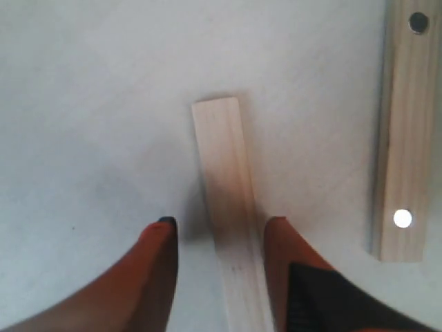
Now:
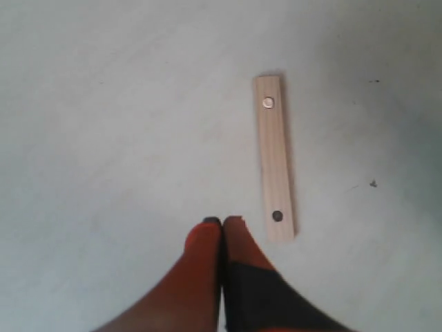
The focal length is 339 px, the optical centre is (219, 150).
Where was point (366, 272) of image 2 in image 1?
out of view
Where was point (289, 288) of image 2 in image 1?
on the gripper
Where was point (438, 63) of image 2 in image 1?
out of view
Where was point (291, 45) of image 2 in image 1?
out of view
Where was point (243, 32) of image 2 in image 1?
out of view
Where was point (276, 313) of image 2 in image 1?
on the gripper
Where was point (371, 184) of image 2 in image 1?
out of view
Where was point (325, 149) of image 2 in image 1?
out of view
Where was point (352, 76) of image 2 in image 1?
out of view
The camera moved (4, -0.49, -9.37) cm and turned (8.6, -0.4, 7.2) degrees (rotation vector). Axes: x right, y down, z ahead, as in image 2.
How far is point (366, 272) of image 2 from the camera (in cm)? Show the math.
Same point in image 1: out of view, so can't triangulate
Depth ≈ 22.8 cm
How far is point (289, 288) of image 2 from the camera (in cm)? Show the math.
Same point in image 1: it moves with the camera, so can't triangulate
Depth ≈ 7.5 cm
